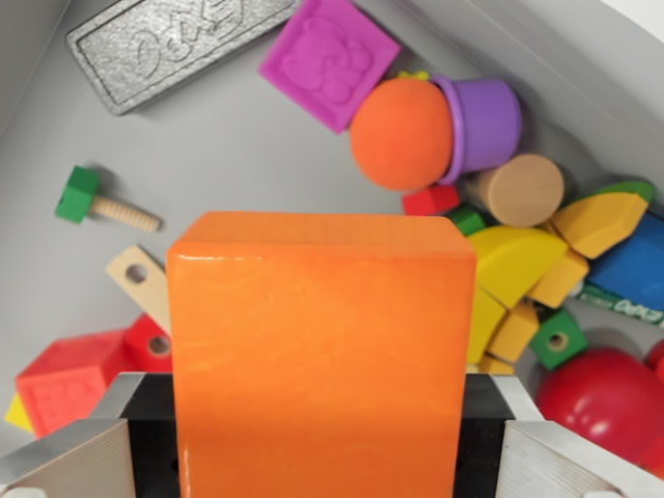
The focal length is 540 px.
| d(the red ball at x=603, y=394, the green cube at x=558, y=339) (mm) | 43 |
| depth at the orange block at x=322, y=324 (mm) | 78 |
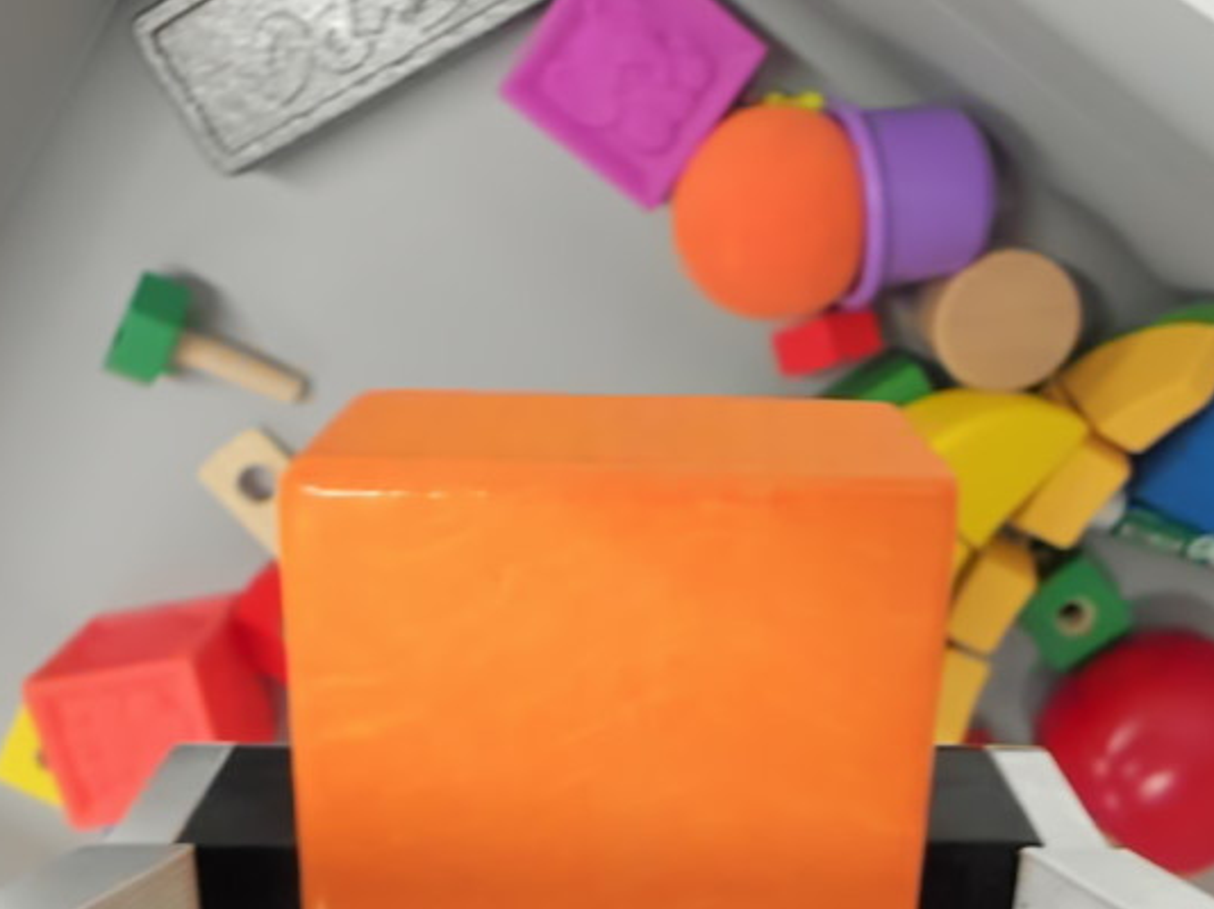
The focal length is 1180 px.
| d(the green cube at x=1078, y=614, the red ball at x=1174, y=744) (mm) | 52 |
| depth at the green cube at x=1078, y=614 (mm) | 389 |
